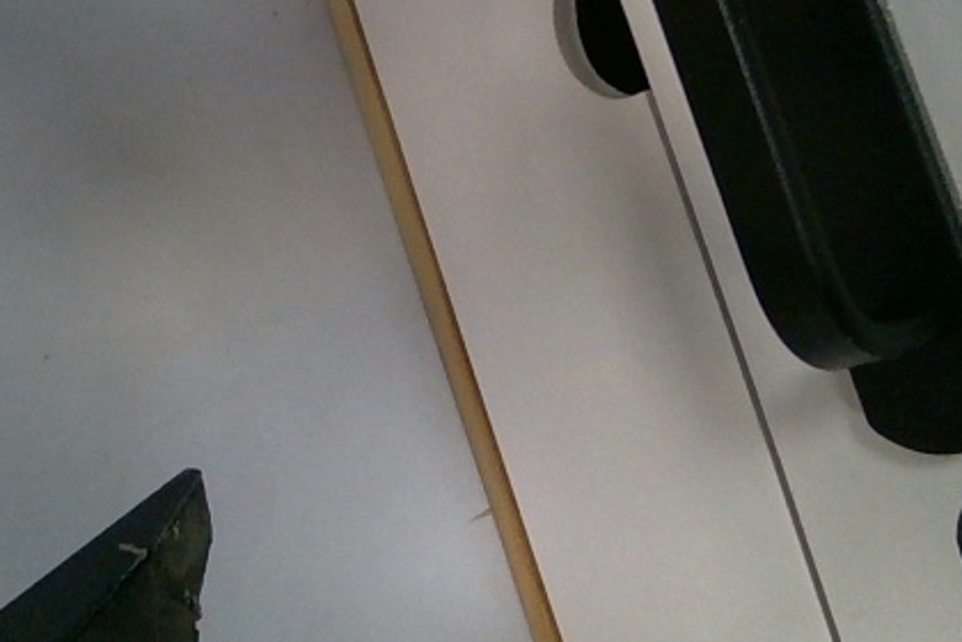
The handle near column 791, row 95 has a depth from the camera of 0.149 metres.
Relative to where the gripper currently aims, the handle near column 791, row 95 lies 0.041 metres to the right and 0.023 metres up.
